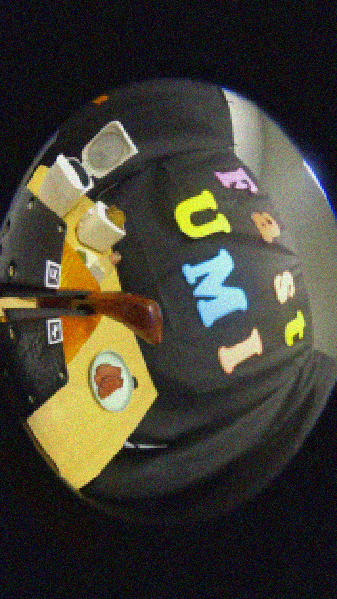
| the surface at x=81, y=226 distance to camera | 46 cm |
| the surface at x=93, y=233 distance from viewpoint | 50 cm |
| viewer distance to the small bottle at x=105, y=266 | 37 cm |
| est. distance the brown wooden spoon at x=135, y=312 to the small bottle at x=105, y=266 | 34 cm |
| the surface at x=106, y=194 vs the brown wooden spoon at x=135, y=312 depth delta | 81 cm |
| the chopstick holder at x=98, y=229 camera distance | 50 cm |
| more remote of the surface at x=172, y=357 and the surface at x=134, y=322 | The surface at x=172, y=357 |
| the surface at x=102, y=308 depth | 10 cm |
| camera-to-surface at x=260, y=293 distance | 69 cm |
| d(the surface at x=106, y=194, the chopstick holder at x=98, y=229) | 73 cm |
